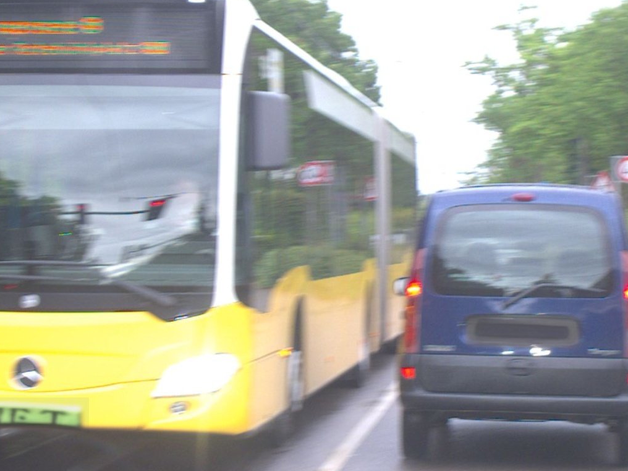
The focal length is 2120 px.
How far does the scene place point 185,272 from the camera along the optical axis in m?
12.3

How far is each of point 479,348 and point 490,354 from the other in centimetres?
8

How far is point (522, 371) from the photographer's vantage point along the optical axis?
13.1 m

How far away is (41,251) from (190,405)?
1.36m

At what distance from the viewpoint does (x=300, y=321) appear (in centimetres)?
1415

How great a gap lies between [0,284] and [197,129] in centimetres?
236

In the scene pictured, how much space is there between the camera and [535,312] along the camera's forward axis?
42.7 feet

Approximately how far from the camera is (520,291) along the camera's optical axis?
43.0ft

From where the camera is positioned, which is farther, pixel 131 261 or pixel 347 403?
pixel 347 403

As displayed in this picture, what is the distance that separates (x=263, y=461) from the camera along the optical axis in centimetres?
1365

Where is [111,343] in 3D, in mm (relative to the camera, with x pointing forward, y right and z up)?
(12286, -1178, -626)

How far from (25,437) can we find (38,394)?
26 cm

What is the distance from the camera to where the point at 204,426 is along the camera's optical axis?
12310mm

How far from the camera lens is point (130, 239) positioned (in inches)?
494

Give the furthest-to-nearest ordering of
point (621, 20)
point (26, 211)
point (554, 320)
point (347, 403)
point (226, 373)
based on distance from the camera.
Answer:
point (621, 20) > point (347, 403) > point (26, 211) > point (554, 320) > point (226, 373)

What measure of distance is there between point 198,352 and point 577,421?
2.64 m

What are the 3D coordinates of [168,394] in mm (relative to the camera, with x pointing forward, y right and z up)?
(12336, -848, -923)

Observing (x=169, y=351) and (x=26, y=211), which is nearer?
(x=169, y=351)

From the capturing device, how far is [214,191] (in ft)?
44.2

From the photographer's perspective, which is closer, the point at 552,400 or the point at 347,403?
the point at 552,400

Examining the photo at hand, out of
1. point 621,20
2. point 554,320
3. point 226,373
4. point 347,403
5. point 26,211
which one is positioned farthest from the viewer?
point 621,20

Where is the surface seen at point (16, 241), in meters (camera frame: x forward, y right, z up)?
(15.08, -2.13, -0.05)

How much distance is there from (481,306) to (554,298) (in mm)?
449
